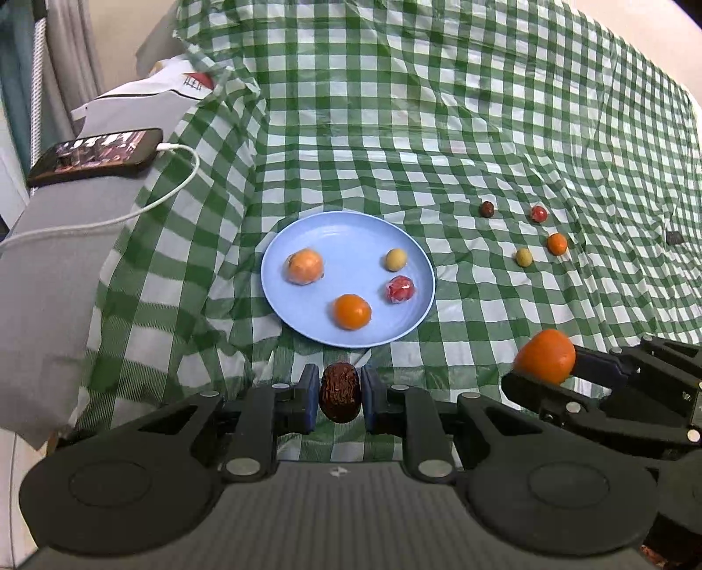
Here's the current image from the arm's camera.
The wide green-and-white checked cloth near column 439, row 132 — depth?
=> 605mm
From the camera's point of view, is the round light-blue plastic plate near column 351, row 246 or the small wrinkled dark-brown date near column 341, row 397 farther away?
=> the round light-blue plastic plate
Give me the range from the camera to the dark phone near column 94, row 156.
=> 243mm
Work out how far the small wrinkled dark-brown date near column 341, row 397 is from the wide green-and-white checked cloth near column 439, row 132.
=> 644mm
Checking: how far is the spot at column 563, row 277 from my camera right now?
=> 425mm
Along the viewing direction, how far away is the spot at column 189, row 392?
=> 221mm
Depth-wise, which is further back, the spot at column 422, row 58 or the spot at column 118, row 128?
=> the spot at column 422, row 58
